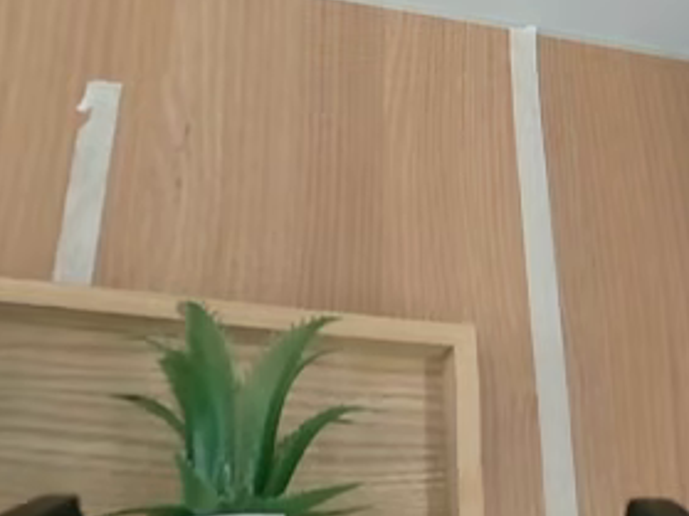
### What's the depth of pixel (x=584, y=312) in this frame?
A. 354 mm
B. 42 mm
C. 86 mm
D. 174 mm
A. 354 mm

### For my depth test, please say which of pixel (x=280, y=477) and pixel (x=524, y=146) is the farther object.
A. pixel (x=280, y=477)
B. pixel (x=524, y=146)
B. pixel (x=524, y=146)

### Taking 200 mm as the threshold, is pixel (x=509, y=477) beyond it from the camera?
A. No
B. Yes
B. Yes

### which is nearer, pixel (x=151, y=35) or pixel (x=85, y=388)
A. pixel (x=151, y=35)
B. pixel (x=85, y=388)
B. pixel (x=85, y=388)

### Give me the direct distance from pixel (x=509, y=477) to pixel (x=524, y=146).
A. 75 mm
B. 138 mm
B. 138 mm

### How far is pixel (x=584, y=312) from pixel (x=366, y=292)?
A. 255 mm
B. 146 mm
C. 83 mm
C. 83 mm

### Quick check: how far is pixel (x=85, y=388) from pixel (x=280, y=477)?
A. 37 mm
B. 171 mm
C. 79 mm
C. 79 mm

